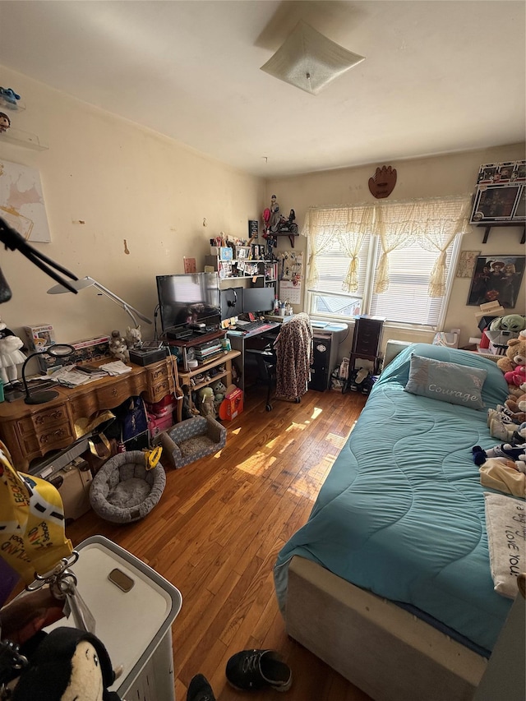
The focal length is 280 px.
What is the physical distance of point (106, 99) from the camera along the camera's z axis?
1.80m

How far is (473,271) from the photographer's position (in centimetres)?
277

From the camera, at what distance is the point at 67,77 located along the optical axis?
1584 millimetres

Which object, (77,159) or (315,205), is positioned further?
(315,205)

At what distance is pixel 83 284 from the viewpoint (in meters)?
0.58

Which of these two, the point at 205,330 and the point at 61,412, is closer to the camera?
the point at 61,412

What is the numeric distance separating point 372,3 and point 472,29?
1.58 feet

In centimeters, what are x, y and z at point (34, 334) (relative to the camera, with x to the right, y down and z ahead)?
(-143, -10, 177)

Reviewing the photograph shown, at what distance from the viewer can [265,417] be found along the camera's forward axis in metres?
2.89

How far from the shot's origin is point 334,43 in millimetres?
1225

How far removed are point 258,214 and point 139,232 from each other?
5.92 ft

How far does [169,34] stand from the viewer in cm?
126

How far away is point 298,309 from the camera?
3889 millimetres

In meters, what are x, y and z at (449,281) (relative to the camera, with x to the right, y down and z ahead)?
(1.91, -0.71, 2.91)

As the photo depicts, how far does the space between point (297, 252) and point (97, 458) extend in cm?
310

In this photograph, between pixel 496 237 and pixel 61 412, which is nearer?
pixel 61 412

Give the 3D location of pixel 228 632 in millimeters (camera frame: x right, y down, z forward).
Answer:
(-149, 1232, 1239)

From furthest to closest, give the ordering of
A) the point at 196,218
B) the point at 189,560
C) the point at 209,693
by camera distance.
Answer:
the point at 196,218 > the point at 189,560 > the point at 209,693

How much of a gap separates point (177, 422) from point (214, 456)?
451mm

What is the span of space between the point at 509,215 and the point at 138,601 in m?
3.55

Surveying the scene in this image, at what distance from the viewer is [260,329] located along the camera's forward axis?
311 cm

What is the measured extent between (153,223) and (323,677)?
2.92 m

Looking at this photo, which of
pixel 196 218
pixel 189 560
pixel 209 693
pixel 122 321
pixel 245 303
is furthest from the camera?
pixel 245 303
